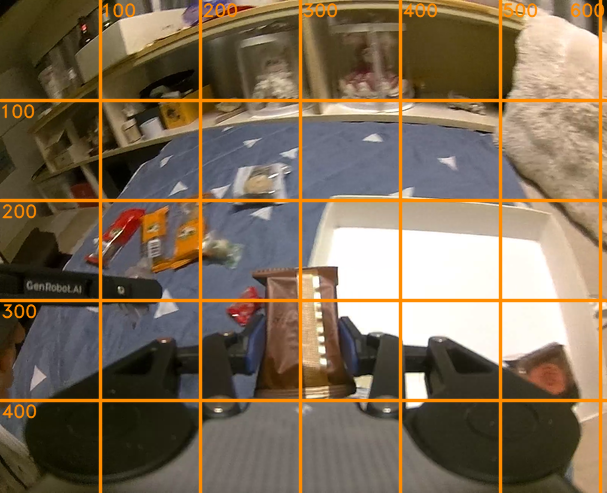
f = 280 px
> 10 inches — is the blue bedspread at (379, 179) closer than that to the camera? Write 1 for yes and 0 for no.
0
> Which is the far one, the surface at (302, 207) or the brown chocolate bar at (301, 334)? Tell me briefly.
Farther: the surface at (302, 207)
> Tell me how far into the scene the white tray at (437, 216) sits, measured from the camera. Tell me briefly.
It's roughly 13.3 inches from the lens.
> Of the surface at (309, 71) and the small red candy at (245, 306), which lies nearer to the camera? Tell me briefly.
The small red candy at (245, 306) is nearer.
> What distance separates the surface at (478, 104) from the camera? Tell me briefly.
I'd estimate 20.6 inches.
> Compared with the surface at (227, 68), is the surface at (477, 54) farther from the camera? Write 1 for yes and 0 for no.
0
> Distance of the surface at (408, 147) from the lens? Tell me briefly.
The depth is 18.7 inches.
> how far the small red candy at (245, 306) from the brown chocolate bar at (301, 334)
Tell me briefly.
Straight line: 8.1 inches.
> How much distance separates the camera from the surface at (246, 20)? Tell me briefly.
Estimated at 17.7 inches.
